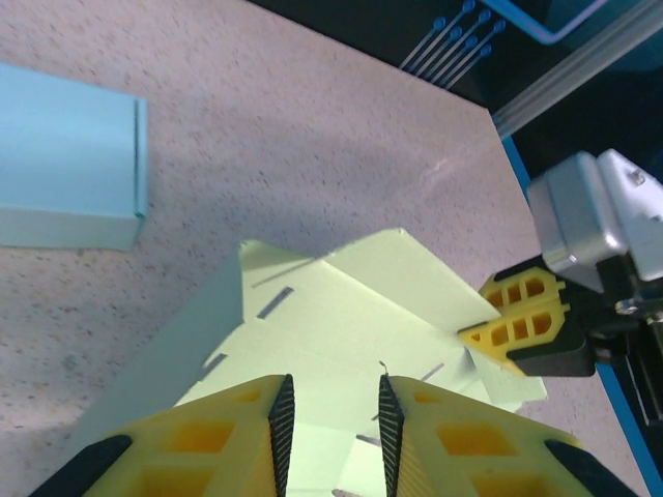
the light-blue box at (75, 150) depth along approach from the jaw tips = 17.9cm.
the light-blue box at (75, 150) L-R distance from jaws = Left: 16.5cm.
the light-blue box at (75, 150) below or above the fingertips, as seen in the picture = Above.
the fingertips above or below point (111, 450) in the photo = Above.
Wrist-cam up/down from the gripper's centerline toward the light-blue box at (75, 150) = Up.
